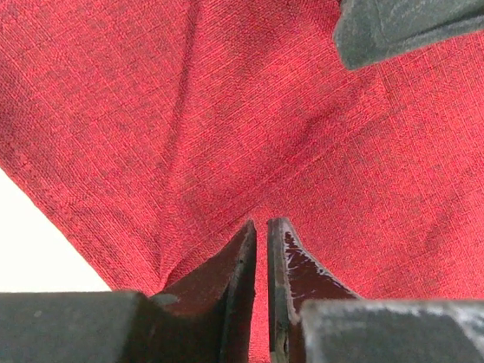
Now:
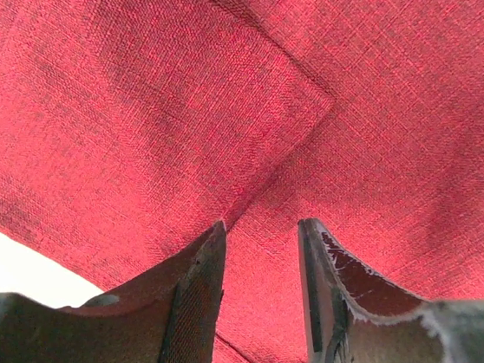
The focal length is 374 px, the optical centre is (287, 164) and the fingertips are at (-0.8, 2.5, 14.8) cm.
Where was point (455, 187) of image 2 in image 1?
[460, 199]
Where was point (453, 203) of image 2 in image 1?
[455, 212]
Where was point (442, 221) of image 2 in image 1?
[441, 227]
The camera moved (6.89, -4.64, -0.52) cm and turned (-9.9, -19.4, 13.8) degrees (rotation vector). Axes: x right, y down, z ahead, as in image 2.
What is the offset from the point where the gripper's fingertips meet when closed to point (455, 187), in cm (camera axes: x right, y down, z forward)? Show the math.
Same point in image 1: (460, 199)
Lens distortion: small
Without the rotation = (460, 199) rotated by (9.9, 19.4, -13.8) degrees = (649, 62)
Parallax in x = 649 − 455 = 194 px
Pixels from centre = 649 − 287 = 362 px
Depth = (focal length × move right − pixels from centre × move ahead) ÷ parallax = (374 × 6.89 − 362 × (-0.52)) ÷ 194 = (2576.86 − (-188.24)) ÷ 194 = 2765.1 ÷ 194 = 14.3 cm
Right of the camera = (x − centre x) × depth ÷ focal length = (455 − 287) × 14.3 ÷ 374 = 6.4 cm
Down from the camera = (y − centre y) × depth ÷ focal length = (187 − 164) × 14.3 ÷ 374 = 0.9 cm
Offset = (right, down, depth) − fingertips = (6.4, 0.9, 14.3) − (-0.8, 2.5, 14.8) = (7.2, -1.6, -0.5) cm
Would closing now pinch that exact spot? no
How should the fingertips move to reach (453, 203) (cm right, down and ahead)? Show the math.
Same point in image 1: (455, 212)
Lens distortion: small
Without the rotation = (455, 212) rotated by (9.9, 19.4, -13.8) degrees = (643, 81)
Parallax in x = 643 − 453 = 190 px
Pixels from centre = 643 − 287 = 356 px
Depth = (focal length × move right − pixels from centre × move ahead) ÷ parallax = (374 × 6.89 − 356 × (-0.52)) ÷ 190 = (2576.86 − (-185.12)) ÷ 190 = 2761.98 ÷ 190 = 14.5 cm
Right of the camera = (x − centre x) × depth ÷ focal length = (453 − 287) × 14.5 ÷ 374 = 6.4 cm
Down from the camera = (y − centre y) × depth ÷ focal length = (203 − 164) × 14.5 ÷ 374 = 1.5 cm
Offset = (right, down, depth) − fingertips = (6.4, 1.5, 14.5) − (-0.8, 2.5, 14.8) = (7.2, -1.0, -0.3) cm
Would closing now pinch that exact spot? no
